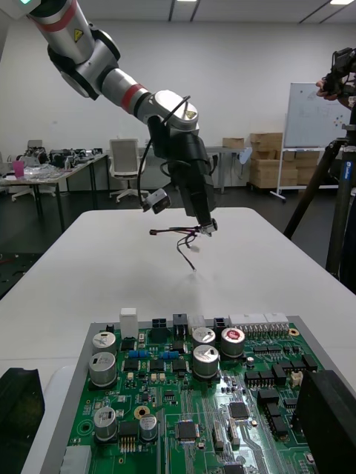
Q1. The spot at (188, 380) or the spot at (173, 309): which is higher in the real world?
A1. spot at (188, 380)

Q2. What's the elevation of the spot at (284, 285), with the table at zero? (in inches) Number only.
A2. 0.0

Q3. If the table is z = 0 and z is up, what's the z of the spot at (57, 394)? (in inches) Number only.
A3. 4.4

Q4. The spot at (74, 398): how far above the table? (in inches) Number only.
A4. 5.8

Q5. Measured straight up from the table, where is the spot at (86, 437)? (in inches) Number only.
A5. 5.8

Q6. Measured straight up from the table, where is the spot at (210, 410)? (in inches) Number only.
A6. 5.8

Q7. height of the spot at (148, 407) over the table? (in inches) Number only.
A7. 5.8

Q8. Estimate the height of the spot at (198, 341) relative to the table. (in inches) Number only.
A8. 6.5

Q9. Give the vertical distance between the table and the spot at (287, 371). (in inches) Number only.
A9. 5.9

